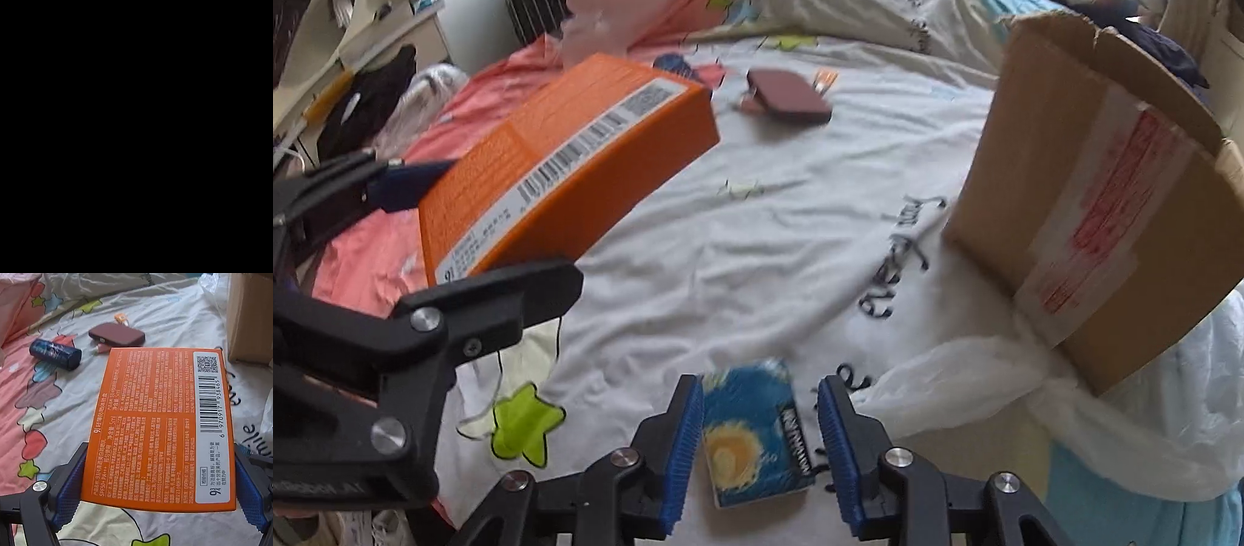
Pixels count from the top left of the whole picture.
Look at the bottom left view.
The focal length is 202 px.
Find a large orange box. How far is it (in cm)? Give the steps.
Position in the image: (162, 427)
Edge pixels: (91, 429), (232, 431)
Span in pixels = sqrt((232 - 91)^2 + (431 - 429)^2) = 141 px
True span ≈ 7.3 cm
Depth = focal length * true span / span in pixels = 202 * 7.3 / 141 = 10.5 cm
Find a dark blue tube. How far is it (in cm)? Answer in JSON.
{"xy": [54, 353], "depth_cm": 31.5}
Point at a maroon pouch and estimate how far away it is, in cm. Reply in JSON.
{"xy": [115, 334], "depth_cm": 34.1}
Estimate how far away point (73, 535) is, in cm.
17.0
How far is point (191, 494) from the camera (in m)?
0.08
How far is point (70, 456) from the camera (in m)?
0.23
